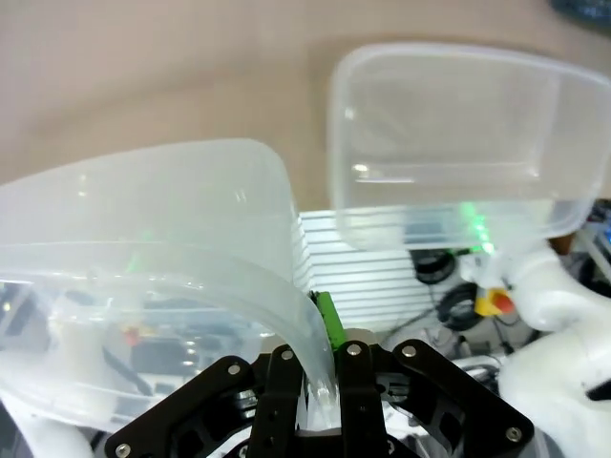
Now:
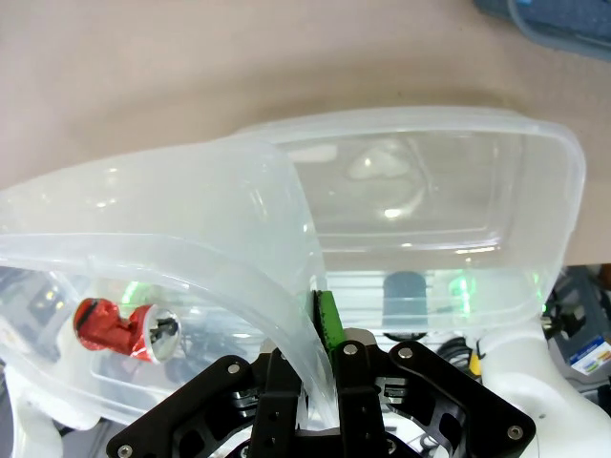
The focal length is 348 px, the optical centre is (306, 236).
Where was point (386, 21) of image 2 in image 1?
out of view
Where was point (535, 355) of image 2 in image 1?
[561, 273]
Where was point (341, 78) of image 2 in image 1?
[446, 24]
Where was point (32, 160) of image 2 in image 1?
[49, 93]
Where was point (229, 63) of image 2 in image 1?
out of view
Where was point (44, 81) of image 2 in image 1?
out of view
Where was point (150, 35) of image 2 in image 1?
out of view
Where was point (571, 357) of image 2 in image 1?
hidden
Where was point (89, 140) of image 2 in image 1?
[148, 60]
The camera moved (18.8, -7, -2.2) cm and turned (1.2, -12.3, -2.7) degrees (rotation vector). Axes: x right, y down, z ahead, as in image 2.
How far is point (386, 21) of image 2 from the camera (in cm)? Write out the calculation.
In image 1: out of view, so can't triangulate
Depth ≈ 24.7 cm
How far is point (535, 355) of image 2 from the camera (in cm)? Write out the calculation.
In image 1: (561, 273)
Lens distortion: too large to triangulate
Depth ≈ 37.7 cm
